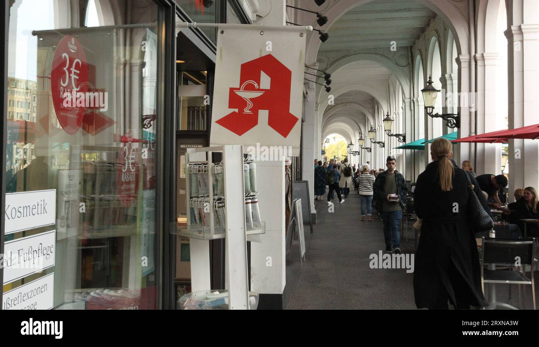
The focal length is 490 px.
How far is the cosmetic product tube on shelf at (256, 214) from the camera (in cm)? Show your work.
Edge pixels: (253, 198), (258, 228)
Real span ≈ 18.2 cm
Apparent span = √((258 - 253)² + (228 - 198)²) = 30 px
Distance = focal length × real span / apparent span = 490 × 18.2 / 30 = 297.3 cm
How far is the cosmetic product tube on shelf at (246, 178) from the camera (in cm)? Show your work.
Edge pixels: (246, 163), (247, 193)
Real span ≈ 18.4 cm
Apparent span = √((247 - 246)² + (193 - 163)²) = 30 px
Distance = focal length × real span / apparent span = 490 × 18.4 / 30 = 300.5 cm
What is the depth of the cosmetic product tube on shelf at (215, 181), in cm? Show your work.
Edge pixels: (216, 163), (216, 195)
Real span ≈ 18.5 cm
Apparent span = 195 - 163 = 32 px
Distance = focal length × real span / apparent span = 490 × 18.5 / 32 = 283.3 cm
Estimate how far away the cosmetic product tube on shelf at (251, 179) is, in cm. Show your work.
Edge pixels: (249, 162), (251, 193)
Real span ≈ 19.0 cm
Apparent span = √((251 - 249)² + (193 - 162)²) = 31 px
Distance = focal length × real span / apparent span = 490 × 19.0 / 31 = 300.3 cm
